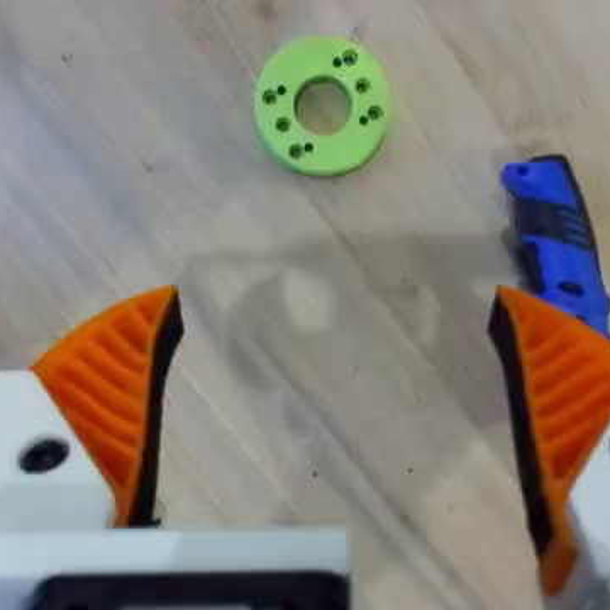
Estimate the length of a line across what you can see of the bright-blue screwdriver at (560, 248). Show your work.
Real size: about 5.3 cm
Edges: (517, 259), (594, 241)
Size in pixels = sqrt((594 - 517)^2 + (259 - 241)^2) = 79 px
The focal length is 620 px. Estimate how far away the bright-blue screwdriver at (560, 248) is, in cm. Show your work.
Depth = focal length * real size / size in pixels = 620 * 5.3 / 79 = 41.6 cm
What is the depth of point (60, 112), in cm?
41.0
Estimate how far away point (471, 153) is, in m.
0.427
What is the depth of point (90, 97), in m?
0.410
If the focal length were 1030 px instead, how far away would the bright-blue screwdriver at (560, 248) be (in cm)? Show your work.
Depth = focal length * real size / size in pixels = 1030 * 5.3 / 79 = 69.1 cm
